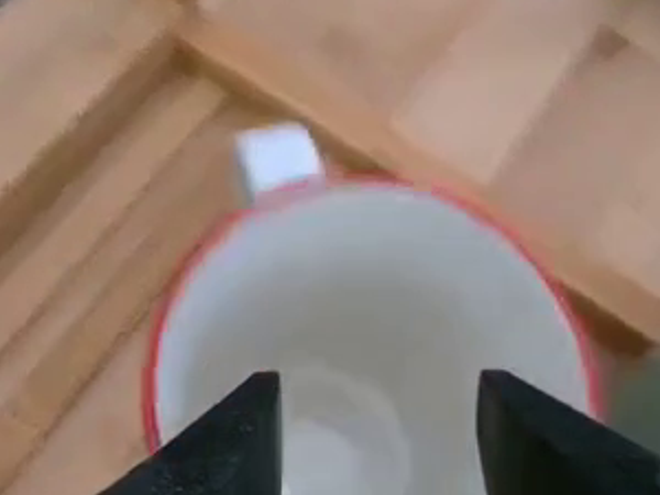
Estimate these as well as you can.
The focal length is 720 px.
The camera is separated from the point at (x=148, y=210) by 25 cm.
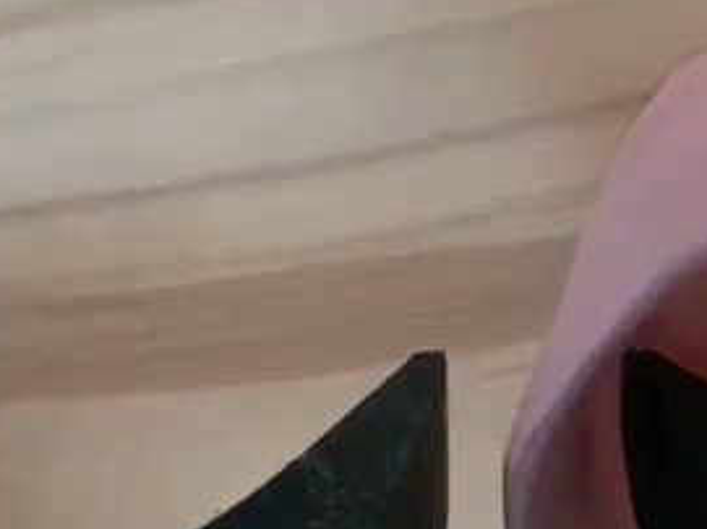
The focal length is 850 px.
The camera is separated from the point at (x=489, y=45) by 15 cm.
